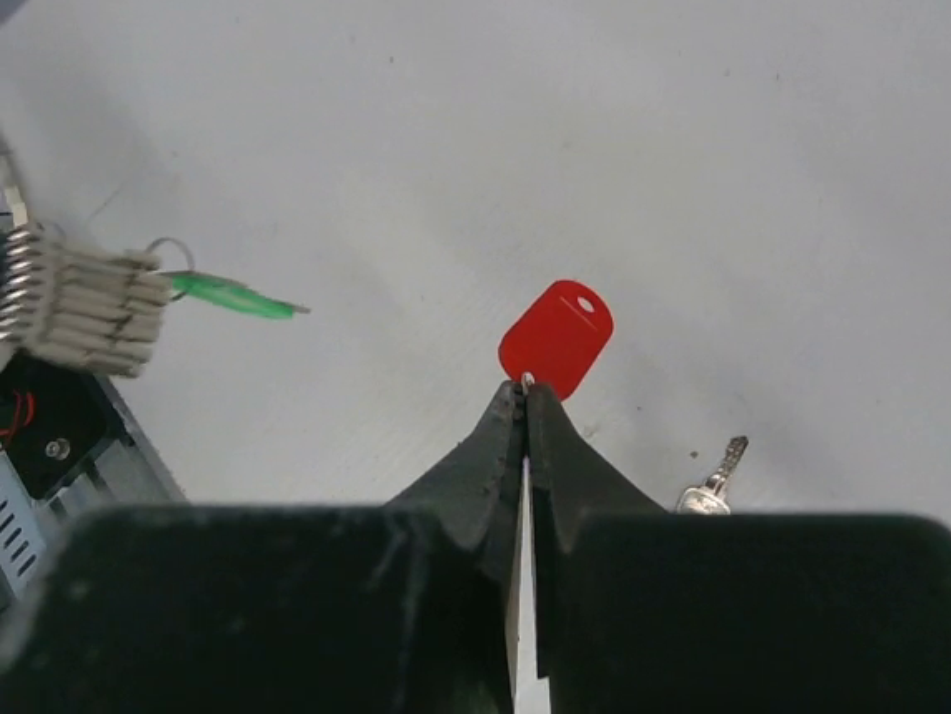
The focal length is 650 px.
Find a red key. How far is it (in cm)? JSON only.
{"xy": [561, 332], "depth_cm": 16.6}
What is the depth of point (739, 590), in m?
0.032
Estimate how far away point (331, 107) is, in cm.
41.9
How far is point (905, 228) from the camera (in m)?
0.321
